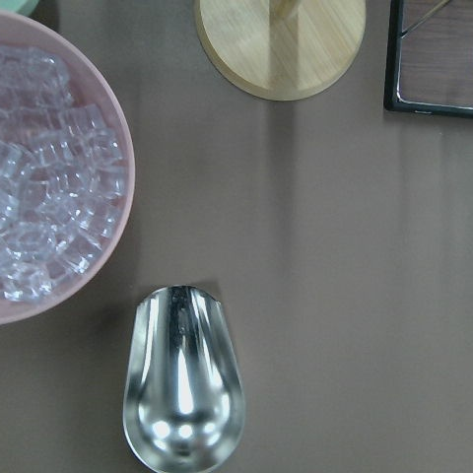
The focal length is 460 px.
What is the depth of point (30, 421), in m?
0.389
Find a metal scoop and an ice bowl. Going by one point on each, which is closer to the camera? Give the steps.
Metal scoop: at (183, 398), depth ≈ 37.3 cm
Ice bowl: at (0, 27), depth ≈ 28.8 cm
Depths: 28.8 < 37.3
Closer: ice bowl
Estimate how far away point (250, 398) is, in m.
0.412
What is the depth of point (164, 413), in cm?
36.9
